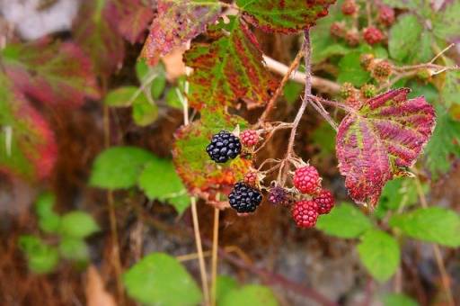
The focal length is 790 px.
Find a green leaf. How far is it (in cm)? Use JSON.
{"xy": [228, 69], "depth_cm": 38.5}
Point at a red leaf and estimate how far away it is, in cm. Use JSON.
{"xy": [382, 141], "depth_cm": 33.8}
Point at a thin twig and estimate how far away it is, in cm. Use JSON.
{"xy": [281, 85], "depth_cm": 38.2}
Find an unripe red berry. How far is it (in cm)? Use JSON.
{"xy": [305, 213], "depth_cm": 33.1}
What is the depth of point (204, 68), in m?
0.388
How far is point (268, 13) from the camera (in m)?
0.356
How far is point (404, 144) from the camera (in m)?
0.337
